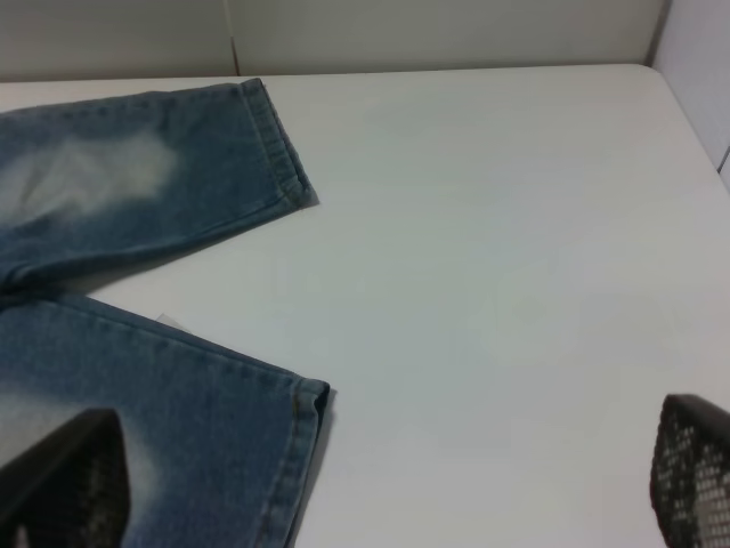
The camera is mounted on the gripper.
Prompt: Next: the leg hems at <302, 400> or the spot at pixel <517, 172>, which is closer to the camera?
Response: leg hems at <302, 400>

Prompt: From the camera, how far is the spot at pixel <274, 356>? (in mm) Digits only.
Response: 456

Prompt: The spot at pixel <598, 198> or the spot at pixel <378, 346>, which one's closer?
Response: spot at pixel <378, 346>

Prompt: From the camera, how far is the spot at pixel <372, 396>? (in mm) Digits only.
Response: 436

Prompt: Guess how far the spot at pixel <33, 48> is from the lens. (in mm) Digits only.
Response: 652

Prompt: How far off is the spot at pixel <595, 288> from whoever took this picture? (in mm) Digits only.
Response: 497

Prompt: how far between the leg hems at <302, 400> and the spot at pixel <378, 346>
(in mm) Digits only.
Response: 67

